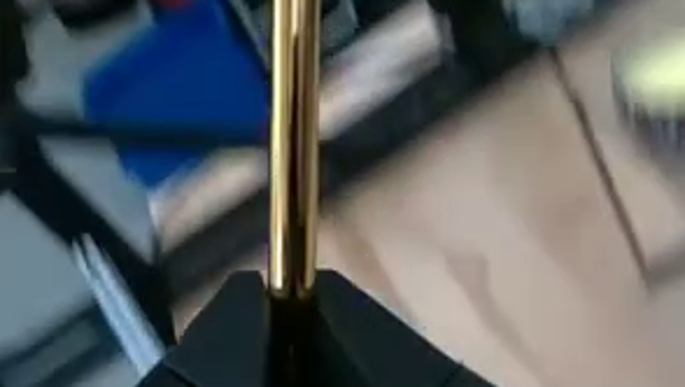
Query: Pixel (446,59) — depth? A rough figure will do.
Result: ~0.7 m
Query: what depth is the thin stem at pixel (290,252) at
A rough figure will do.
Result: ~0.1 m
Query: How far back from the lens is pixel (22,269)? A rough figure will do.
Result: ~2.7 m
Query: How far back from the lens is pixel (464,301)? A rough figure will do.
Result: ~0.5 m
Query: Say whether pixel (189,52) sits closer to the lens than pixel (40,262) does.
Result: Yes
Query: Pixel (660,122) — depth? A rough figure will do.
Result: ~0.3 m
